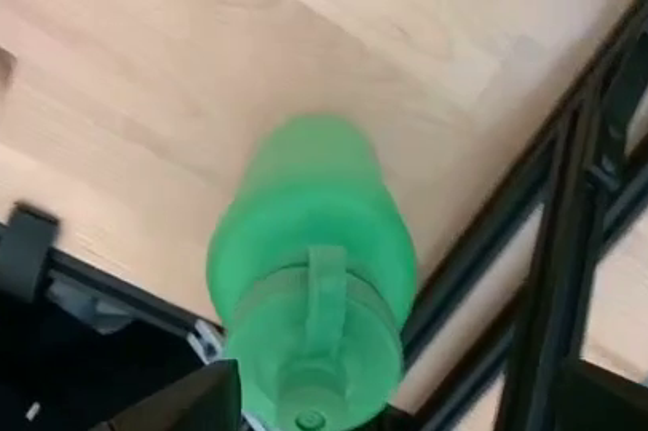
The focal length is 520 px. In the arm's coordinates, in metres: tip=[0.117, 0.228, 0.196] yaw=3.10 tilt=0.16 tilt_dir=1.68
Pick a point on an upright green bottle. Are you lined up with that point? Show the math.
Upright green bottle: at (308, 273)
Where the gripper would land: (384, 317)
Error right in the image ≈ -0.019 m
Error up in the image ≈ 0.012 m
Image right, in the arm's axes = (cos(yaw), sin(yaw)) = (cos(3.10), sin(3.10)) = (-0.999, 0.042)
Image up, in the arm's axes = (-sin(yaw), cos(yaw)) = (-0.042, -0.999)
Move = error right * image right + error up * image up = -0.019 * (-0.999, 0.042) + 0.012 * (-0.042, -0.999) = (0.018, -0.013) m
Target = tip + move = (0.117, 0.228) + (0.018, -0.013) = (0.135, 0.215) m
Distance to move = sqrt(0.018^2 + (-0.013)^2) = 0.022 m
Lined up (within 0.02 m)? 0.022 >= 0.02, so no
